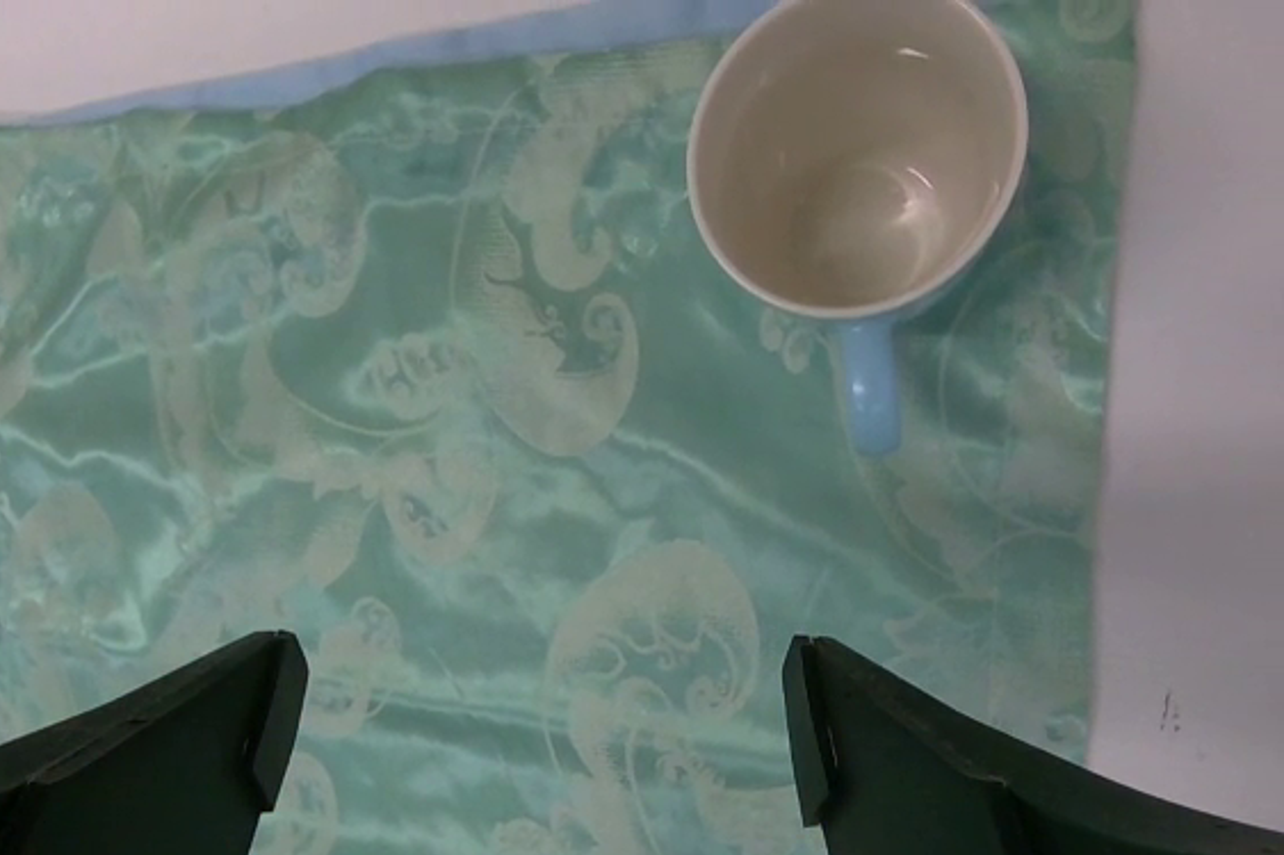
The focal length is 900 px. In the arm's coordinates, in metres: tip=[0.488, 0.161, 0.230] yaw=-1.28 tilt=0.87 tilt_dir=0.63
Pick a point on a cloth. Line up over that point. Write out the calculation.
Cloth: at (384, 370)
Spot straight below the gripper: (763, 558)
Gap right in the image ≈ -0.161 m
Gap up in the image ≈ 0.076 m
Image right, in the arm's axes = (cos(yaw), sin(yaw)) = (cos(-1.28), sin(-1.28)) = (0.287, -0.958)
Image up, in the arm's axes = (-sin(yaw), cos(yaw)) = (0.958, 0.287)
Move = gap right × image right + gap up × image up = -0.161 × (0.287, -0.958) + 0.076 × (0.958, 0.287) = (0.027, 0.176) m
New position = tip + move = (0.488, 0.161) + (0.027, 0.176) = (0.515, 0.337) m
Length of the move = √(0.027² + 0.176²) = 0.178 m
Already lined up (within 0.02 m)? 0.178 ≥ 0.02, so no
